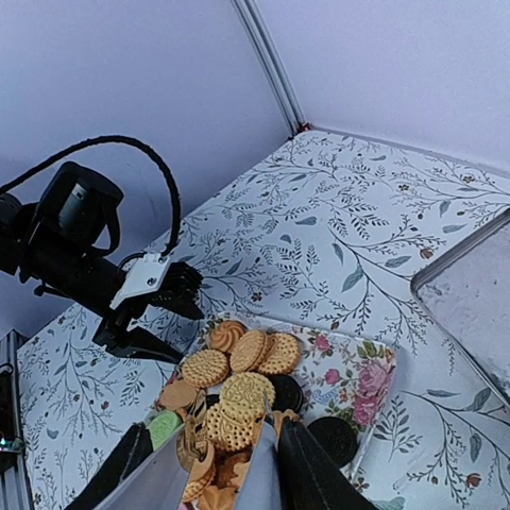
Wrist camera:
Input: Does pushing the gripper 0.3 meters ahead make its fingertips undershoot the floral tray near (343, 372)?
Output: no
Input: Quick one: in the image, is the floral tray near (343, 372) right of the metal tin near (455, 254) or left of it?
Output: left
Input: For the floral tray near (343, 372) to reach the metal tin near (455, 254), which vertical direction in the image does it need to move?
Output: up
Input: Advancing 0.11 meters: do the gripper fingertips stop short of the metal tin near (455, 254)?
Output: yes
